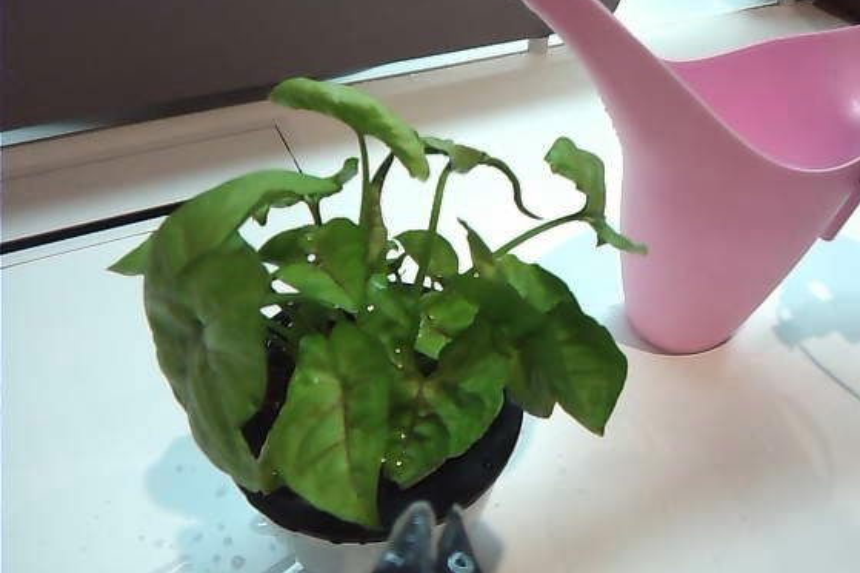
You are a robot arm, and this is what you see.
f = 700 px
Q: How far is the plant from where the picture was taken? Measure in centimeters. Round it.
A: The photo places the plant at a depth of 23 cm.
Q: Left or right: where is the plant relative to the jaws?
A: Aligning the TCP with the plant requires a shift to the left.
